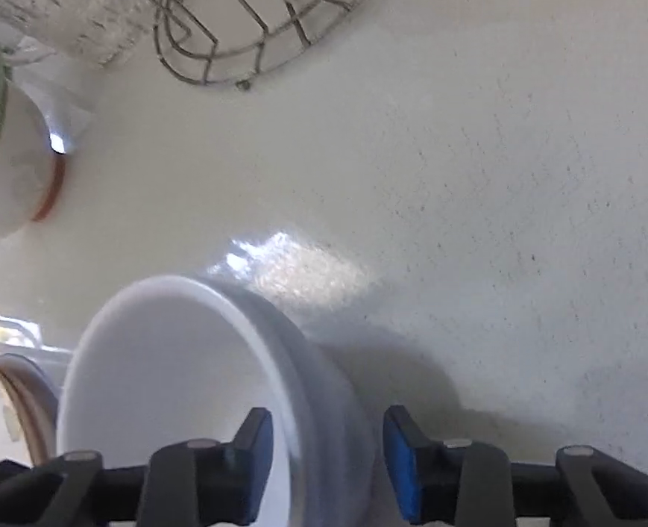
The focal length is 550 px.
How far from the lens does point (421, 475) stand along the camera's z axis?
0.306ft

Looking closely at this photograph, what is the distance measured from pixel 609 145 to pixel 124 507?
0.562 ft

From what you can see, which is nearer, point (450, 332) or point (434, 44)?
point (450, 332)

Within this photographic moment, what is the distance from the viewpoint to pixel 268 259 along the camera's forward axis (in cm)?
22.7

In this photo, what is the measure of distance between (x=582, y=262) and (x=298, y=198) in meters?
0.115

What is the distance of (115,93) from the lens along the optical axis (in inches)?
12.75

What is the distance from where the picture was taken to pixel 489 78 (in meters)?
0.190

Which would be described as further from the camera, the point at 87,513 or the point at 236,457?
the point at 236,457

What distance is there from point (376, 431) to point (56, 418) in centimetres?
15.1

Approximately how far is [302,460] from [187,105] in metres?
0.219

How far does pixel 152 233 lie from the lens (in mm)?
272

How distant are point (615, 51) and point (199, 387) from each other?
0.189 m

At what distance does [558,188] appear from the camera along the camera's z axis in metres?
0.169

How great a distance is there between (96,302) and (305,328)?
5.60 inches

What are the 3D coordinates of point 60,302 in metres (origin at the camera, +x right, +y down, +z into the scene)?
(-0.162, 0.023, 0.310)

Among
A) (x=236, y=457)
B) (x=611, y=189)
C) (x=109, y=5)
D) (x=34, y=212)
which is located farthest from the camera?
(x=34, y=212)

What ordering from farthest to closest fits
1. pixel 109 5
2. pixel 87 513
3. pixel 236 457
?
pixel 109 5 > pixel 236 457 > pixel 87 513

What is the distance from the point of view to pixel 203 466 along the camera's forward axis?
9.4 centimetres

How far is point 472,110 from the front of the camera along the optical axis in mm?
191

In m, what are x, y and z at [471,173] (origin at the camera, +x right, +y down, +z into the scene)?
(0.052, -0.032, 0.187)

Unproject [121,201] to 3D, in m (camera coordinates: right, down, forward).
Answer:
(-0.113, -0.036, 0.293)

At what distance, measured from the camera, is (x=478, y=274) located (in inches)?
7.00

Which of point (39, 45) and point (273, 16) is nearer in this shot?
point (273, 16)
